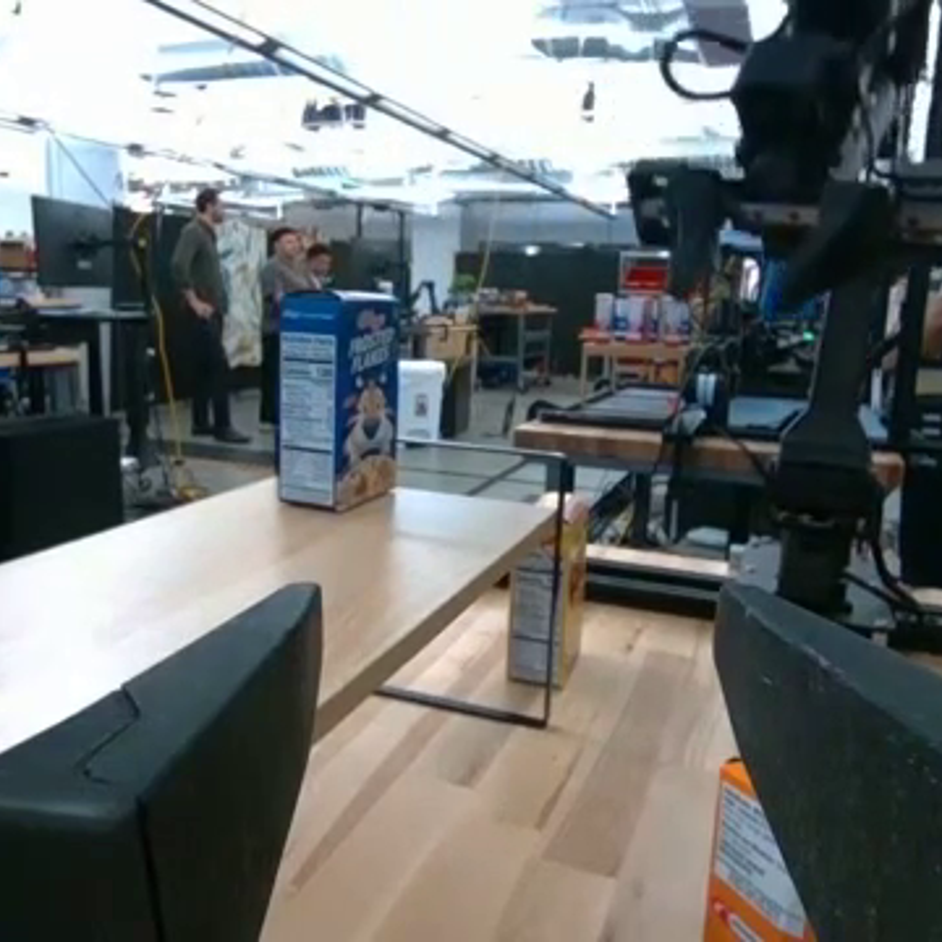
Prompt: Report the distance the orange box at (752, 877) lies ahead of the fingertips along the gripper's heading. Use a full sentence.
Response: The approach depth from the fingertips to the orange box at (752, 877) is about 115 mm.

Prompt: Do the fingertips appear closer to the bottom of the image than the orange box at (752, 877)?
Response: No.

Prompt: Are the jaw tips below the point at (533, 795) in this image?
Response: No.

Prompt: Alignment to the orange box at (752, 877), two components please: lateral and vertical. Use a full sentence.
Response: To center the orange box at (752, 877) on the tool axis, the gripper moves 86 mm to the right and 159 mm down.

